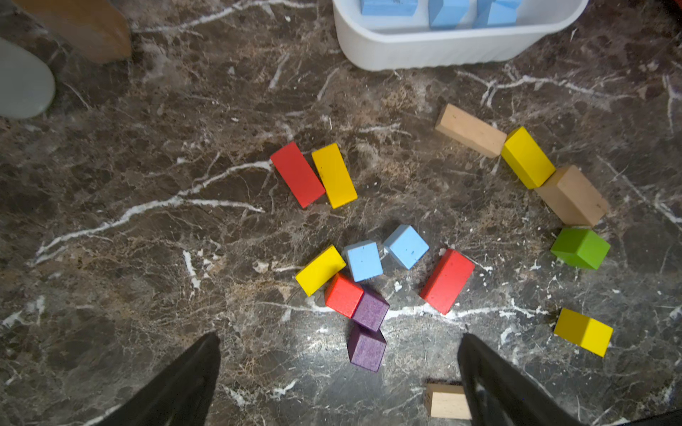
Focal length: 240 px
(1) Tell me, which is farther from the gripper's fingertips: the yellow bar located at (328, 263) or the yellow block located at (328, 158)?
Solution: the yellow block
(2) In this frame, does nudging the white tray located at (382, 42) right put more distance between it and the gripper? Answer yes or no.
Solution: yes
(3) Does the white tray located at (382, 42) need to move down or up in the image so that it reaches the yellow block located at (328, 158)?
Solution: down
